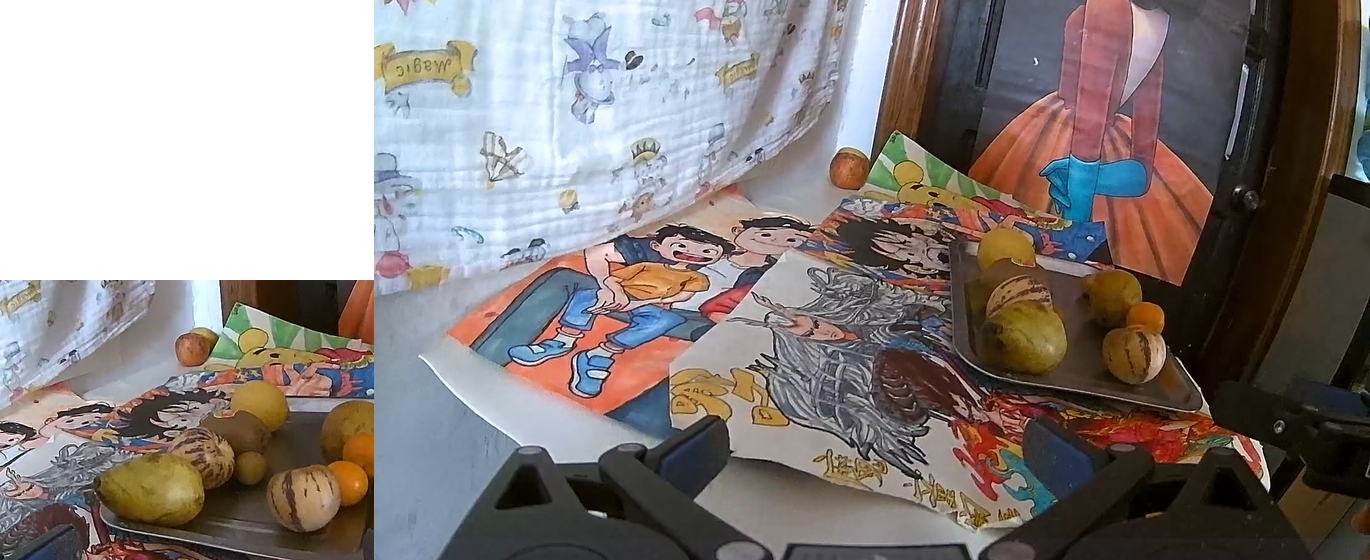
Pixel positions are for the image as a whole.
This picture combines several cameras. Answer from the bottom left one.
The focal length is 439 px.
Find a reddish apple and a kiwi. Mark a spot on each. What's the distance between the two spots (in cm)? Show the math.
Reddish apple: pixel (191, 348), depth ~ 76.6 cm
Kiwi: pixel (238, 430), depth ~ 36.6 cm
Difference across the image ~ 15.4 cm
Depth difference = 76.6 - 36.6 = 40.0 cm
Distance = sqrt(difference across the image**2 + depth difference**2) = sqrt(15.4**2 + 40.0**2) = 42.9 cm
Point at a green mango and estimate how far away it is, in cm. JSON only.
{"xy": [151, 488], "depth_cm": 27.9}
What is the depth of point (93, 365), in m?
0.672
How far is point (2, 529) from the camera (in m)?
0.288
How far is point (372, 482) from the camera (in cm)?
32.3
